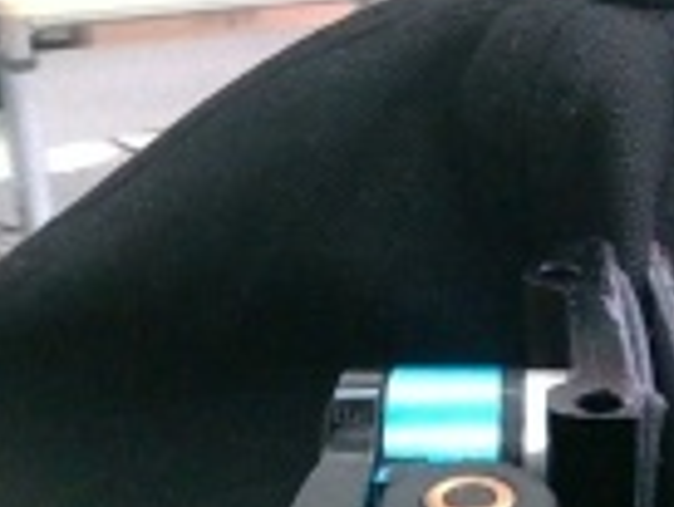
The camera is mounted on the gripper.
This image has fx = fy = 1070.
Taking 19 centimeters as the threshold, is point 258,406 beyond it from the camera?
no
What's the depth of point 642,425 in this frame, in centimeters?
7.8 centimeters
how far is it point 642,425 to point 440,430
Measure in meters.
0.016 meters
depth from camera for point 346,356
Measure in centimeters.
13.3 centimeters
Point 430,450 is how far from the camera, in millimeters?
84 millimeters
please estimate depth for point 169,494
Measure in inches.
5.5 inches
